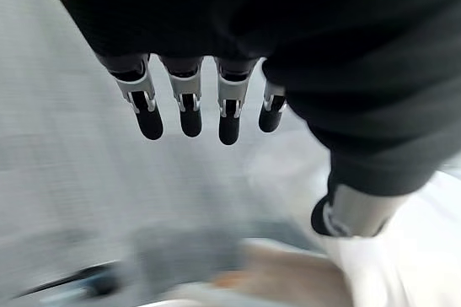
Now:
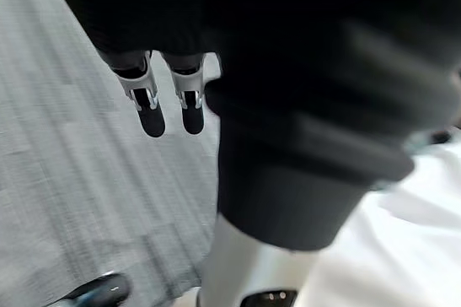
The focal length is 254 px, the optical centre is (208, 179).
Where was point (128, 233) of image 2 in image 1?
[121, 227]
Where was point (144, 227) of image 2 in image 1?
[137, 223]
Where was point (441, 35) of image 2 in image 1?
on the gripper
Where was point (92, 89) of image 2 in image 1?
[99, 81]
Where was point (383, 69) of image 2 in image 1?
on the gripper
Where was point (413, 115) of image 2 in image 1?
on the gripper
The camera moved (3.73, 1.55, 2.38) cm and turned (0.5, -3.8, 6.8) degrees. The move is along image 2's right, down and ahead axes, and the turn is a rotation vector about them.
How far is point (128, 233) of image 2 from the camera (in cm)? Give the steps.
Same point in image 1: (121, 227)
Lens distortion: small
With the camera's turn undone = (121, 227) rotated by (-0.5, 3.8, -6.8) degrees = (146, 237)
Parallax in x = 146 − 128 = 18 px
Pixels from centre = 146 − 208 = -62 px
Depth = (focal length × move right − pixels from centre × move ahead) / parallax = (254 × 3.73 − (-62) × 2.38) / 18 = (947.42 − (-147.56)) / 18 = 1094.98 / 18 = 60.8 cm
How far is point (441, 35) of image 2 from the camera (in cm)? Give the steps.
Same point in image 1: it moves with the camera, so can't triangulate
Estimated depth ≈ 4.5 cm
